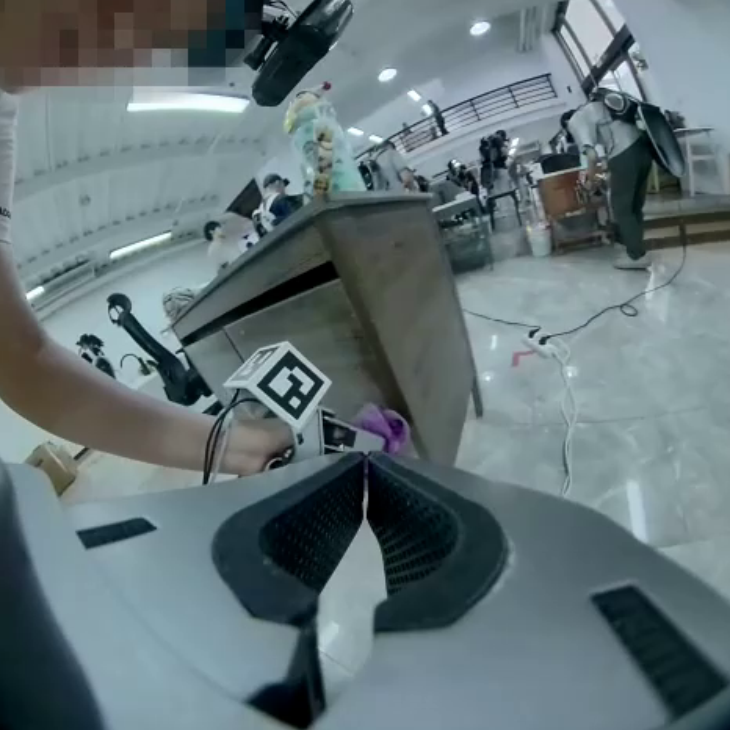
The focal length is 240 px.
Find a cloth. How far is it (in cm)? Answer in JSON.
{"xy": [387, 428], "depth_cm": 29.8}
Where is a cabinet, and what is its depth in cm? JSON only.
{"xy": [379, 315], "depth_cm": 28.9}
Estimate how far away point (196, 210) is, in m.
3.590
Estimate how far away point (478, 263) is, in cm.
249.1
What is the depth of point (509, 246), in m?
2.306
